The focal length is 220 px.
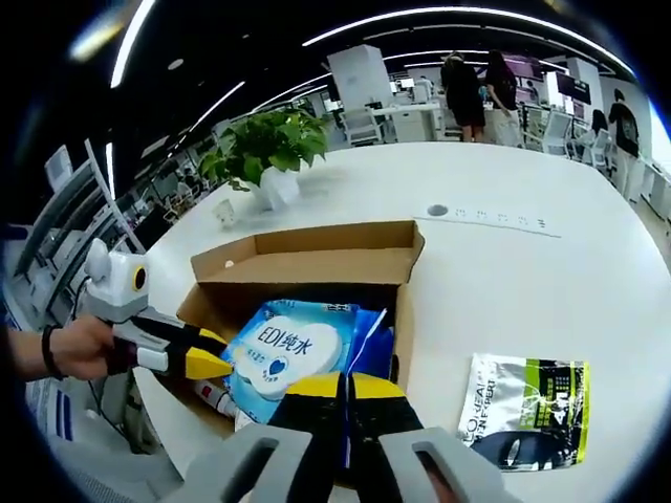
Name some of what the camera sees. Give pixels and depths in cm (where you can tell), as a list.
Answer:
- potted plant [267,152]: 48.6 cm
- green-and-white pouch [524,403]
- white tabletop [503,272]: 24.9 cm

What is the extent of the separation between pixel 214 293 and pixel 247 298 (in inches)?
3.03

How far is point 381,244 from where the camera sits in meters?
0.32

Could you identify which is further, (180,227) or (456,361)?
(180,227)

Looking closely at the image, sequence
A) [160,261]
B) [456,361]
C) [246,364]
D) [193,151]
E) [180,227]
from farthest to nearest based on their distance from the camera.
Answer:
[193,151] → [180,227] → [160,261] → [456,361] → [246,364]

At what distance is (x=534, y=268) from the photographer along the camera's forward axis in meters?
0.23

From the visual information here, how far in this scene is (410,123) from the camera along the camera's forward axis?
94.34 inches

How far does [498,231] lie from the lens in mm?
308

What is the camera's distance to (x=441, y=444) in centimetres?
4.5

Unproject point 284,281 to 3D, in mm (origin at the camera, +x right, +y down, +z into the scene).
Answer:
(-63, 13, 223)

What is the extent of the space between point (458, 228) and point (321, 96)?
19.419ft

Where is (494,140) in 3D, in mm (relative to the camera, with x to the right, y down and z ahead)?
(1737, -1501, 1837)

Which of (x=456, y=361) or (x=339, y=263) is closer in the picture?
(x=456, y=361)

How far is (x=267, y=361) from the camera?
0.15m

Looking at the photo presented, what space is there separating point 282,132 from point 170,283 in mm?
547

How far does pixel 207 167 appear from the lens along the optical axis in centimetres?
47.4

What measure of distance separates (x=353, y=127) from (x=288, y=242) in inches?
121.37

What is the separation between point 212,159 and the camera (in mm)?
478
